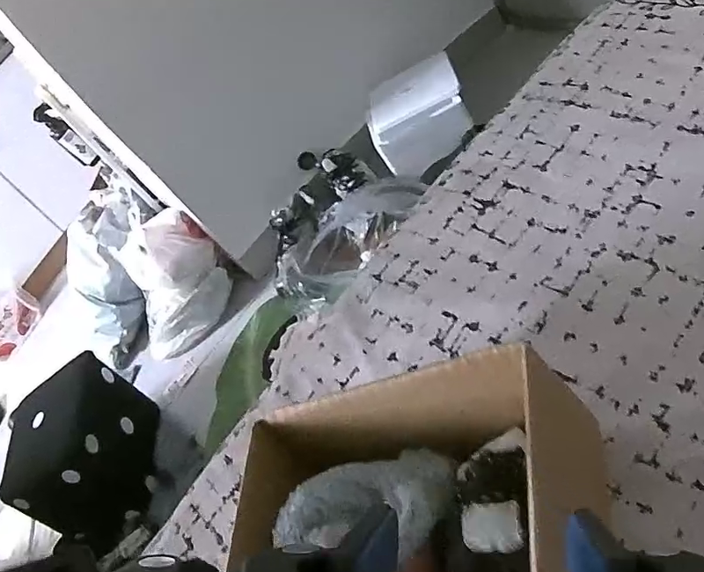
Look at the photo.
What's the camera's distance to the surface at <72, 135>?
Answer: About 144 cm
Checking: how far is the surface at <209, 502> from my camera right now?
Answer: About 44 cm
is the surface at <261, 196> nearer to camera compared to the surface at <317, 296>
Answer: No
